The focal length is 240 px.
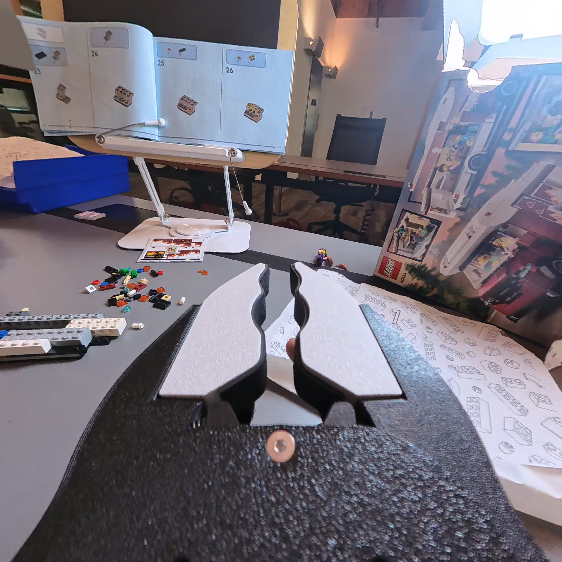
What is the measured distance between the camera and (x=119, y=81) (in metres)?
0.32

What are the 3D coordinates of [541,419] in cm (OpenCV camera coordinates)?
(20.9, 11.1, 18.9)

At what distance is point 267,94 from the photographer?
1.089ft

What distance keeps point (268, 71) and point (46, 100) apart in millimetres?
321

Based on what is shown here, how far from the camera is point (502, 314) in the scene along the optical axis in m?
0.29

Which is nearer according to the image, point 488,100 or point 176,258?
point 488,100

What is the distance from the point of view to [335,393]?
0.213ft

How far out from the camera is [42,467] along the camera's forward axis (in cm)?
14.8

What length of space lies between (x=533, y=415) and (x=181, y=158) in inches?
19.46

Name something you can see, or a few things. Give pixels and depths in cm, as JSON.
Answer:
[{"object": "desk", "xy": [45, 273], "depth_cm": 32.3}, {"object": "manual", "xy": [162, 87], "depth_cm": 32.9}, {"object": "part-built model", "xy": [60, 331], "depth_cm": 21.8}]

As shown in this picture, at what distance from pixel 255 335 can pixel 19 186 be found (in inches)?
25.69

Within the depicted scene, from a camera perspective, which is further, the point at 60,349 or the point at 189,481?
the point at 60,349

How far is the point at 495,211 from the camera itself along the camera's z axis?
266mm

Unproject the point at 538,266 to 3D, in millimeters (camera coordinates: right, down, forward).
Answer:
(280, -16, 257)

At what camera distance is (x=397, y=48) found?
473.2cm

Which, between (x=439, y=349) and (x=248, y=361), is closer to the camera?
(x=248, y=361)

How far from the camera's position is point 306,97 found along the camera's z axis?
4388 mm

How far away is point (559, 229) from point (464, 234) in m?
0.08
